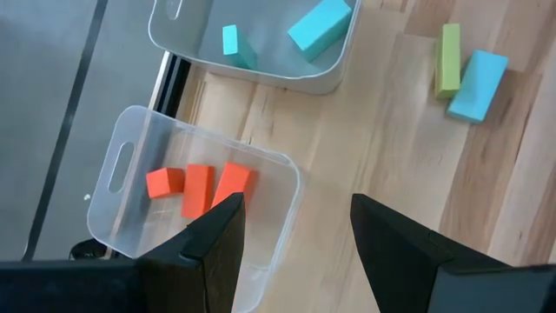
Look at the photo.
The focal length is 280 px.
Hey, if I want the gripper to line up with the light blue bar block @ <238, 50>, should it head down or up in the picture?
up
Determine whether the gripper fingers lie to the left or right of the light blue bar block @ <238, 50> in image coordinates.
right
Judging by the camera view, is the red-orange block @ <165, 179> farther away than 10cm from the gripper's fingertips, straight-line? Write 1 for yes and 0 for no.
1
